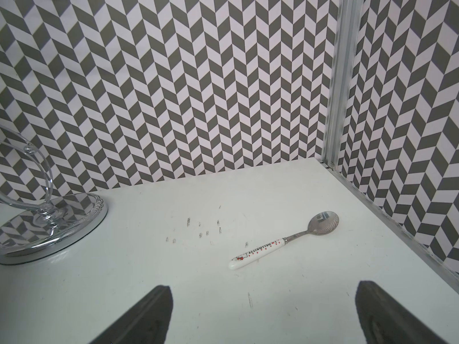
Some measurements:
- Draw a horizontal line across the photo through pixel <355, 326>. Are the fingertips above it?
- yes
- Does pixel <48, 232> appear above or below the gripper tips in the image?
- above
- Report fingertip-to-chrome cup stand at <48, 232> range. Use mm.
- 381 millimetres
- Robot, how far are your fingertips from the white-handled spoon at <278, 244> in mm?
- 194 millimetres
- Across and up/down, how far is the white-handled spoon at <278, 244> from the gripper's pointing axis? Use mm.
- right by 42 millimetres, then down by 118 millimetres
